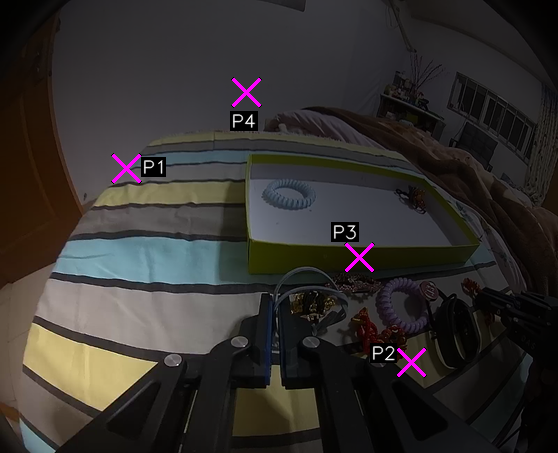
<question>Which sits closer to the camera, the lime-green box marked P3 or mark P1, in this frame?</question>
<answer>The lime-green box marked P3.</answer>
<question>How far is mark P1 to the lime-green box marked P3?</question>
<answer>34.6 centimeters.</answer>
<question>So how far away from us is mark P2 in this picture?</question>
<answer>11.6 centimeters.</answer>
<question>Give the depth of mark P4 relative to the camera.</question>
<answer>107.4 centimeters.</answer>
